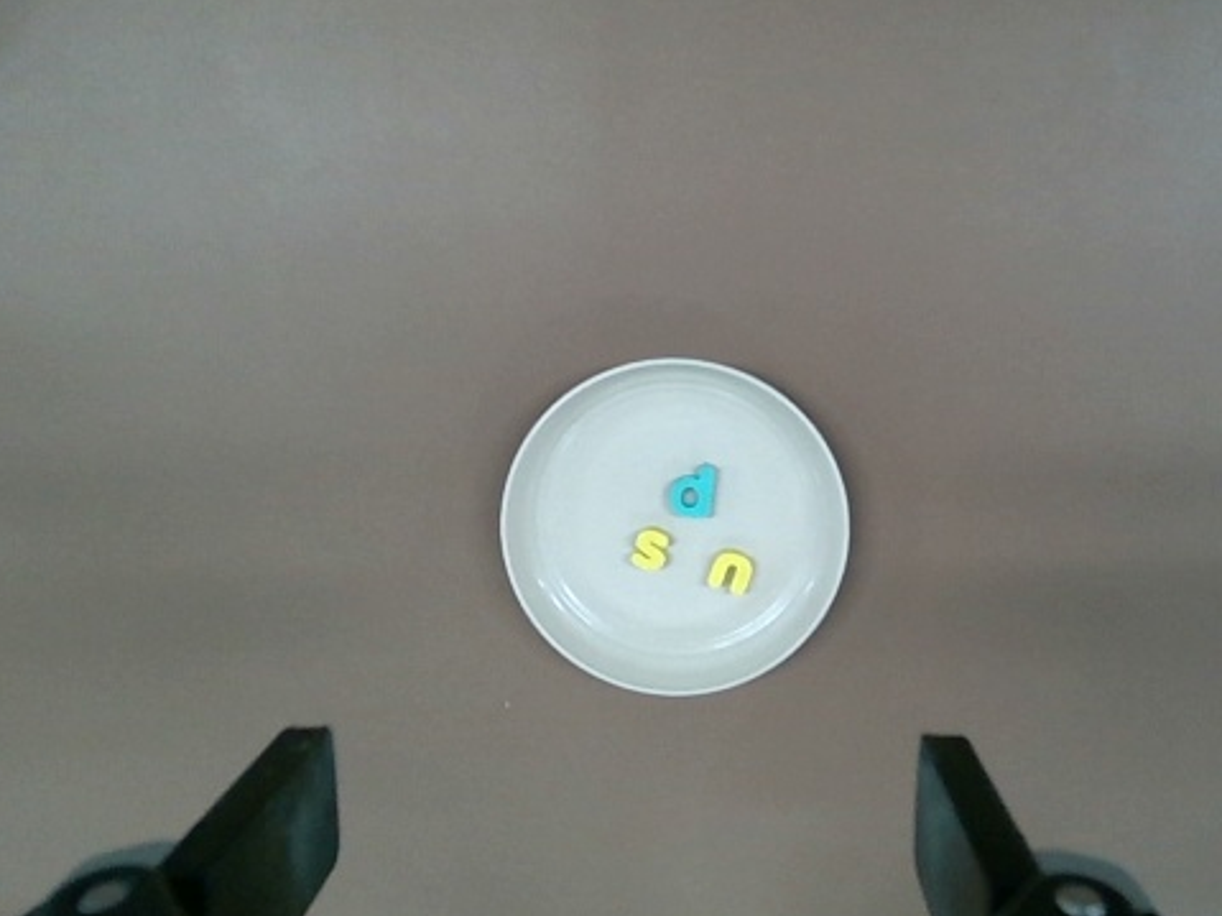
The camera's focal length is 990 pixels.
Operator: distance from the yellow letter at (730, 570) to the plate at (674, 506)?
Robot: 5.0 cm
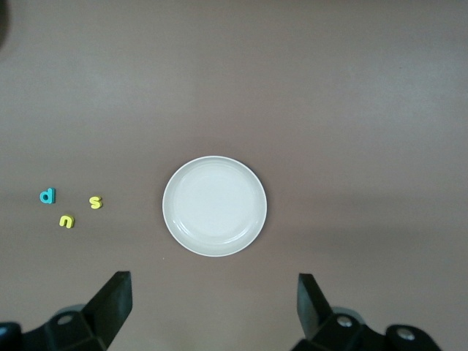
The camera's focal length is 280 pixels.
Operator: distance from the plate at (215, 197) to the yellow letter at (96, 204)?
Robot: 23.7 cm
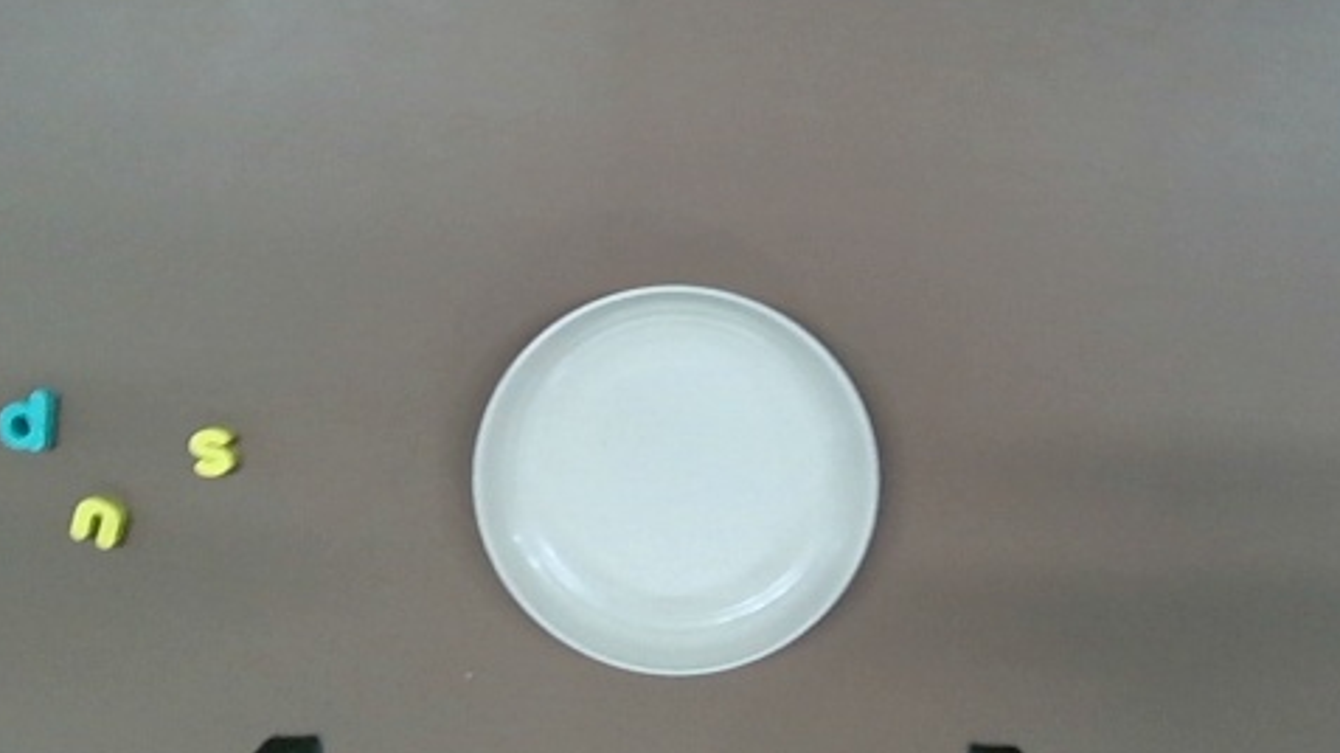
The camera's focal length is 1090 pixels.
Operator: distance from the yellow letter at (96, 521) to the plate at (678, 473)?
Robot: 30.5 cm
